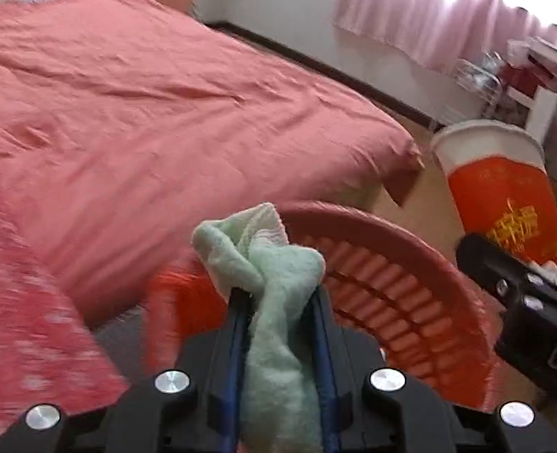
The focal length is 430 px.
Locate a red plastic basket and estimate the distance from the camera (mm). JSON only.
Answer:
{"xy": [406, 294], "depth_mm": 406}

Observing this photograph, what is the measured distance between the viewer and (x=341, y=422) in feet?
0.23

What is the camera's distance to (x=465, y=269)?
0.16 m

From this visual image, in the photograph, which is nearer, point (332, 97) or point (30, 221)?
point (30, 221)

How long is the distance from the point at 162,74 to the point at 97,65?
0.692 feet

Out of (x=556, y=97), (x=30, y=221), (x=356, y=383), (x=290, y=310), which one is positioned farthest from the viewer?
(x=556, y=97)

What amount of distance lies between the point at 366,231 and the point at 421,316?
0.10 metres

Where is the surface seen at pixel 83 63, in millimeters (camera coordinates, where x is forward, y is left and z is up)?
(1122, 591, 485)

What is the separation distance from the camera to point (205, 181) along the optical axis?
78.2cm

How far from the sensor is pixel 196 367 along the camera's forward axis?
8.5 cm

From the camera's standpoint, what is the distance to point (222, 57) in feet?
4.33

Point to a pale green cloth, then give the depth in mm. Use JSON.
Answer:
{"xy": [276, 357], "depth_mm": 96}

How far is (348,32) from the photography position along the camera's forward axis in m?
2.41

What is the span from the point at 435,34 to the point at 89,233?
2032 millimetres

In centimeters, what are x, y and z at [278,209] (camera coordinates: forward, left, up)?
(38.0, 0.0, 1.5)

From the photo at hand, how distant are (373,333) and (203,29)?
1.45m

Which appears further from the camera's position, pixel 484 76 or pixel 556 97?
pixel 484 76

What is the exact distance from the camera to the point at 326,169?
0.94 m

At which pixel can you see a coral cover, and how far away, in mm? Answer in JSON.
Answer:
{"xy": [116, 79], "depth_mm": 1073}

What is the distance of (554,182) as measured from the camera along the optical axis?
5.058ft

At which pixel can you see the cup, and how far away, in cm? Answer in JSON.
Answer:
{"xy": [504, 190], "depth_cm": 17.4}
